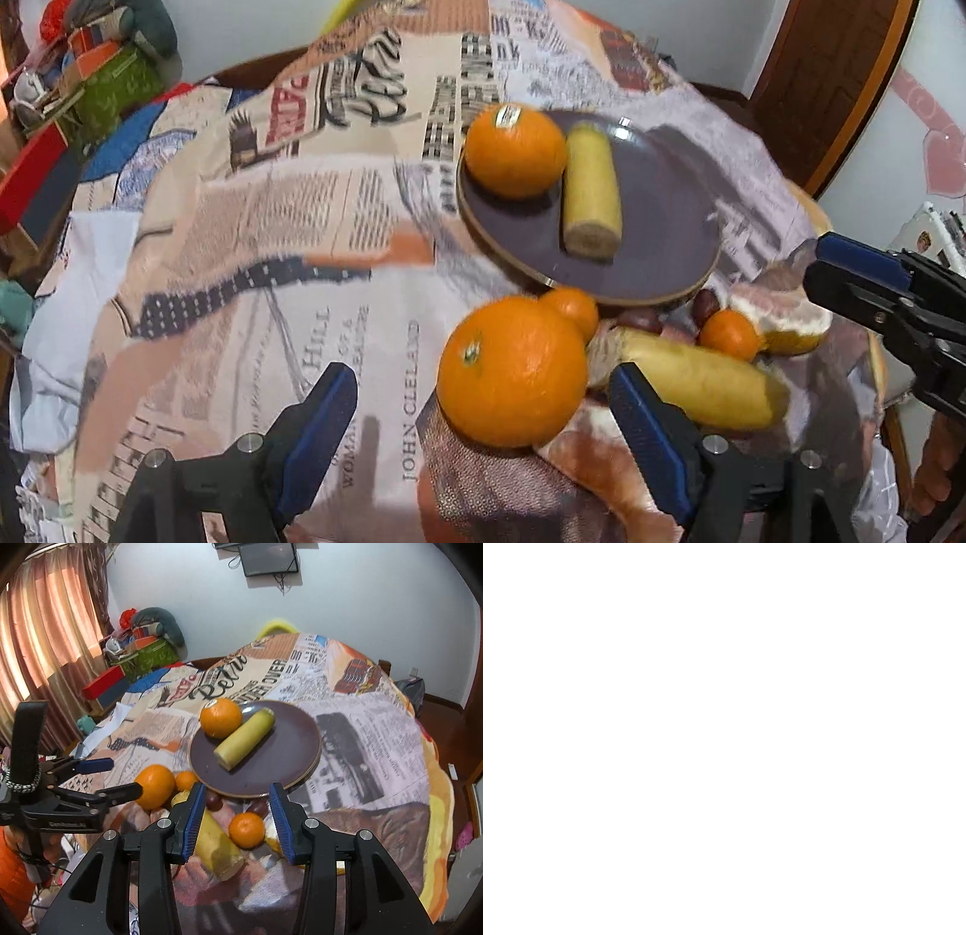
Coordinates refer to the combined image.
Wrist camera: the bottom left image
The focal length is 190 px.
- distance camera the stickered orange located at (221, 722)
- 10.8 in
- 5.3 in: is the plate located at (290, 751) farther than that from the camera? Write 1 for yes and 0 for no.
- 1
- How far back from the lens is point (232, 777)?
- 9.6 in
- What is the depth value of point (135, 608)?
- 54.0 in
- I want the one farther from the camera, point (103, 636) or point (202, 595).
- Point (103, 636)
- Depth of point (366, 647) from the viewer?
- 42.4 in
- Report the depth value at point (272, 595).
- 42.1 in
